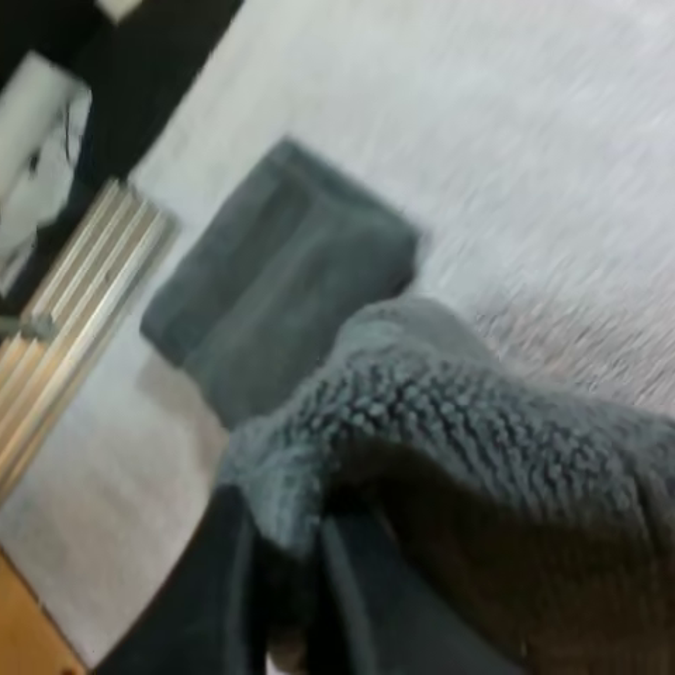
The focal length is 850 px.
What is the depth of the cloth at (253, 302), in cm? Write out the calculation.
Physical span ≈ 14.3 cm
Endpoints: (186, 370), (365, 191)
Span in the image = sqrt((365 - 186)^2 + (370 - 191)^2) = 253 px
Distance from the camera = focal length * physical span / span in the image = 850 * 14.3 / 253 = 48.0 cm
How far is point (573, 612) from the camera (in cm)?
12.1
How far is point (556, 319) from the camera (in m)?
0.407
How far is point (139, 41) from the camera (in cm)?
67.0
